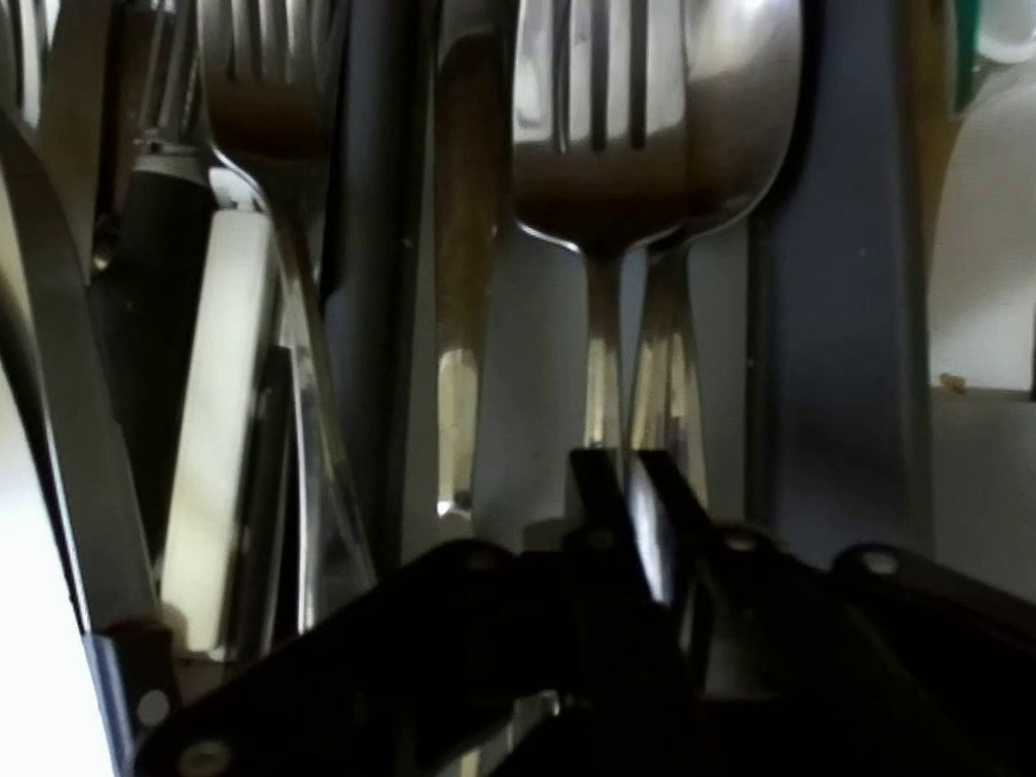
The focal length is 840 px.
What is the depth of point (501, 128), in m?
0.206
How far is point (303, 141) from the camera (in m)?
0.190
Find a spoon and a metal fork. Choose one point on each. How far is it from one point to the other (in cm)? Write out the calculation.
Spoon: pixel (731, 182), depth ≈ 19.1 cm
Metal fork: pixel (598, 133), depth ≈ 18.8 cm
Difference across the image ≈ 3.2 cm
Depth difference = 19.1 - 18.8 = 0.3 cm
Distance = √(difference across the image² + depth difference²) = √(3.2² + 0.3²) = 3.2 cm
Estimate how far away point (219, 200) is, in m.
0.199
